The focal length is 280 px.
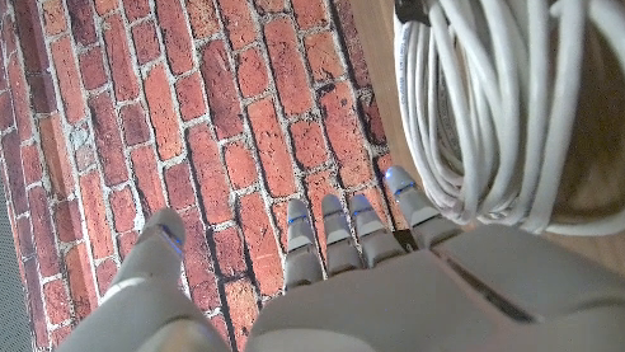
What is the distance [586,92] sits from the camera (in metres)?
0.124

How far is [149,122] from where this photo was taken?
57.1cm

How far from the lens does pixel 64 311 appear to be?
534mm

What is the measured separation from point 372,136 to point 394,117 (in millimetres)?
90

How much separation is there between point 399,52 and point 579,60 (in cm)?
14.2

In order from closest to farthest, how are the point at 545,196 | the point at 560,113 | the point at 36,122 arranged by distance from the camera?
1. the point at 560,113
2. the point at 545,196
3. the point at 36,122

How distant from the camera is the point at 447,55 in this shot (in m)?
0.123

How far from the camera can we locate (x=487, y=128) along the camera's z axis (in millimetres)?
122

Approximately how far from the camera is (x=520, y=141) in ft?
0.390

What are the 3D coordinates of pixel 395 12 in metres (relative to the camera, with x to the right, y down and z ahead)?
(0.036, -0.067, 0.139)

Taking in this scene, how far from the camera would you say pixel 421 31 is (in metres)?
0.206

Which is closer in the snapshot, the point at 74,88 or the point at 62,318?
the point at 62,318

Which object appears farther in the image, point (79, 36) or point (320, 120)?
point (79, 36)

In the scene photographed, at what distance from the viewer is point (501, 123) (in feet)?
0.383

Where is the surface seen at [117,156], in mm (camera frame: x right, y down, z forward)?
(-414, -37, 570)

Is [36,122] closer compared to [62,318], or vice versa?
[62,318]

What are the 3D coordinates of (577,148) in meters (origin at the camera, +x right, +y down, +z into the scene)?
(0.111, -0.010, 0.132)

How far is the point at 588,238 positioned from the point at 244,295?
19.20 inches

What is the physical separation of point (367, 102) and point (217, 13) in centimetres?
34.1

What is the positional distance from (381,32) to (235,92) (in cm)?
28.9

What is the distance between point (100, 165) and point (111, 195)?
0.211 feet

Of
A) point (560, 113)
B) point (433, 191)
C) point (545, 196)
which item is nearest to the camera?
point (560, 113)

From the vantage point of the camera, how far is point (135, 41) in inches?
23.39
